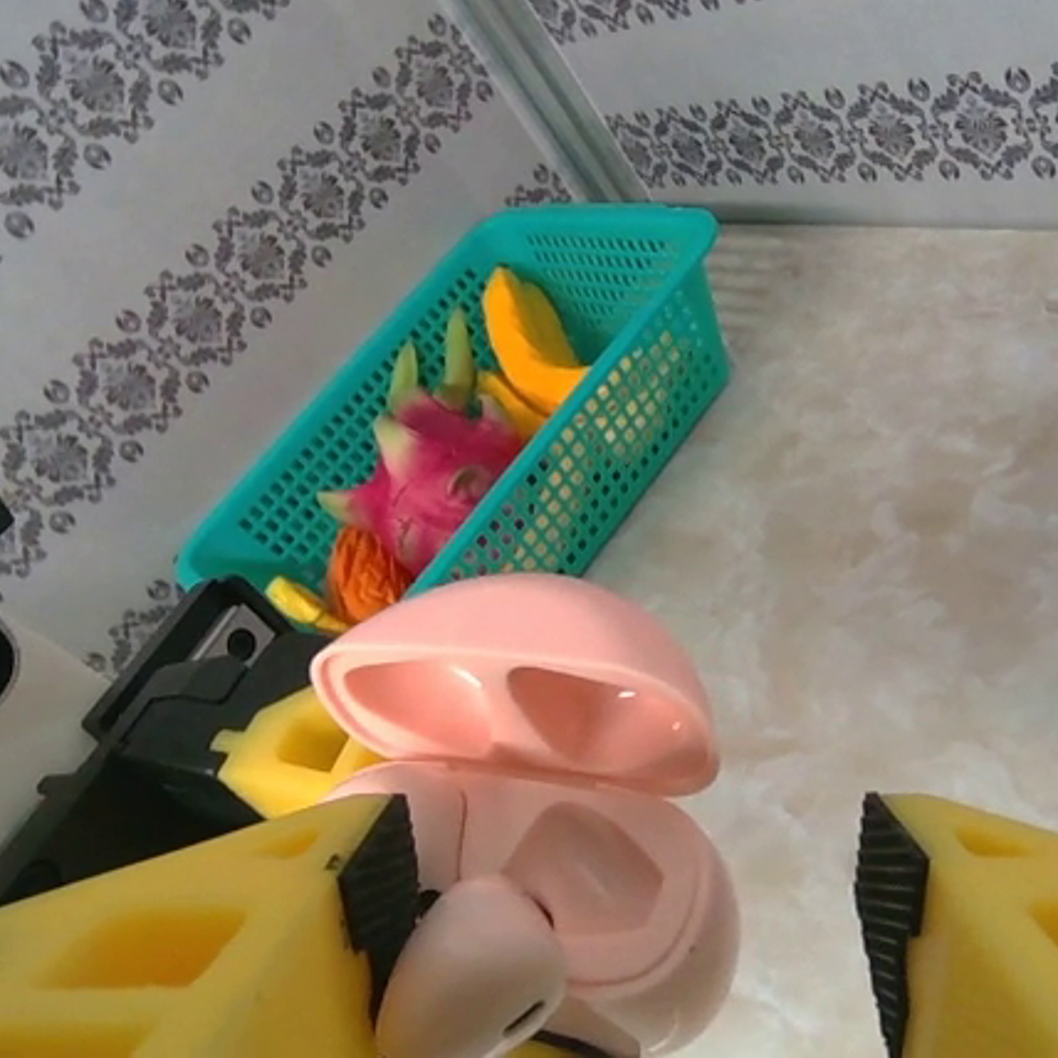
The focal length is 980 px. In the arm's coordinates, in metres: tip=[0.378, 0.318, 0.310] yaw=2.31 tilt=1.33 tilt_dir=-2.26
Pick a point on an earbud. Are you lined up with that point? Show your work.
Earbud: pixel (461, 972)
Spot straight below the gripper: below the image
Offset right in the image: about -0.014 m
Offset up in the image: about -0.012 m (measured parallel to the ground, though from here the point appears above the landing spot)
Image right, in the arm's axes = (cos(yaw), sin(yaw)) = (cos(2.31), sin(2.31)) = (-0.674, 0.739)
Image up, in the arm's axes = (-sin(yaw), cos(yaw)) = (-0.739, -0.674)
Move = offset right * image right + offset up * image up = -0.014 * (-0.674, 0.739) + (-0.012) * (-0.739, -0.674) = (0.018, -0.002) m
New position = tip + move = (0.378, 0.318) + (0.018, -0.002) = (0.396, 0.316) m
Distance to move = sqrt(0.018^2 + (-0.002)^2) = 0.018 m
Lined up (within 0.02 m)? 0.018 < 0.02, so yes
